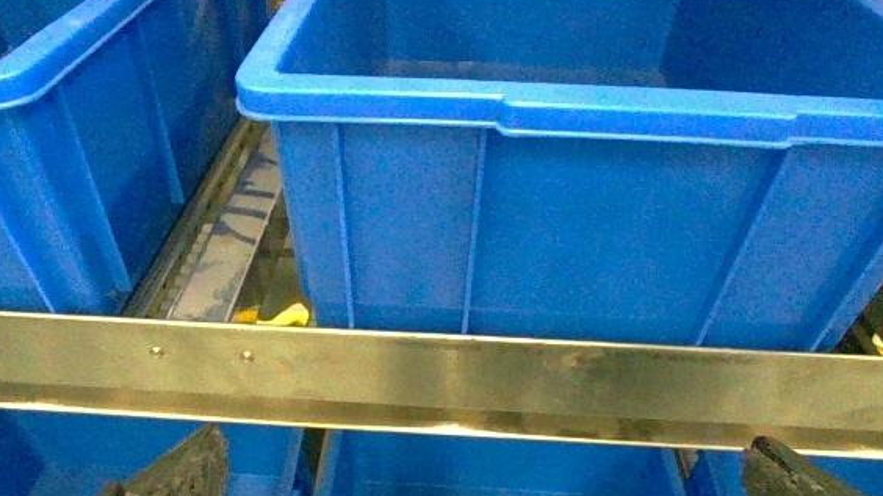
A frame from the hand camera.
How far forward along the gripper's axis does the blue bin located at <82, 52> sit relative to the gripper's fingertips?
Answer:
26.8 centimeters
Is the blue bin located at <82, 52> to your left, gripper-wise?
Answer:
Yes
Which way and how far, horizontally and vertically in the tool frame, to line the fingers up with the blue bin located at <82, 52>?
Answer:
Left 18.4 centimeters, up 2.6 centimeters
